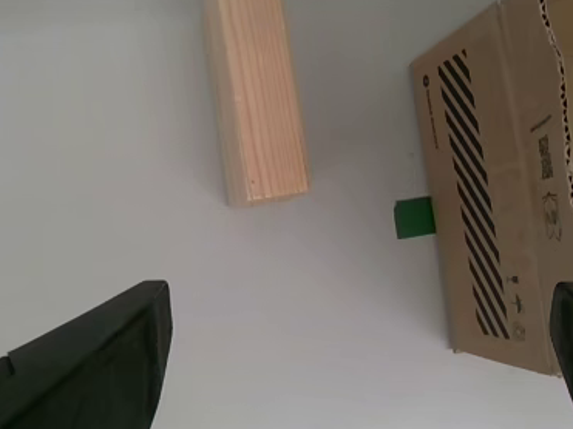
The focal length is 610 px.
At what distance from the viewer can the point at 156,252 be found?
364 millimetres

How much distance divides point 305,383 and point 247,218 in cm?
10.9

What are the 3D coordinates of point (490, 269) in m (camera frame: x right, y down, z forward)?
(0.116, 0.031, 0.342)

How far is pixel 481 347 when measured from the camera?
36.5 cm

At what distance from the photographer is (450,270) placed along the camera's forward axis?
394mm

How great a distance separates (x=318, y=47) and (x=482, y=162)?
0.438 ft

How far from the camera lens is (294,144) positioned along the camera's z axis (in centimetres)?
32.4

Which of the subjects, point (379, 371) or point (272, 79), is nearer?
point (272, 79)

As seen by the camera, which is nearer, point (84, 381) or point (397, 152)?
point (84, 381)

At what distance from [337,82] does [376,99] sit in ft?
0.094

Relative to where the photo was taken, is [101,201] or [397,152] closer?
[101,201]

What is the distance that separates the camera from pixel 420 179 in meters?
0.408

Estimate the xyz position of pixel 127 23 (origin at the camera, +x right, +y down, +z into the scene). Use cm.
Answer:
(-9.6, -11.5, 36.8)

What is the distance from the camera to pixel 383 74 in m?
0.407

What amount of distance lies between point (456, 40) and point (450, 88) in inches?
1.11

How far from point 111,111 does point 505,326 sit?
0.258m

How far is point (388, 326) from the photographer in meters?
0.396

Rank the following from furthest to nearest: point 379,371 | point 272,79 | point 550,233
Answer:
1. point 379,371
2. point 272,79
3. point 550,233

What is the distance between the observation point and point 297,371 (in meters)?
0.379

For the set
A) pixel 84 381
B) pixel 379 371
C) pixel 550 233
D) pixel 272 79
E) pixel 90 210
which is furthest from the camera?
pixel 379 371

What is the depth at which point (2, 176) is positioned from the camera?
346 mm

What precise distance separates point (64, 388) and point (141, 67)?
0.325 m

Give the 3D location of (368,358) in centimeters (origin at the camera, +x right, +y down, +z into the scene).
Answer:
(5.3, 9.3, 39.1)
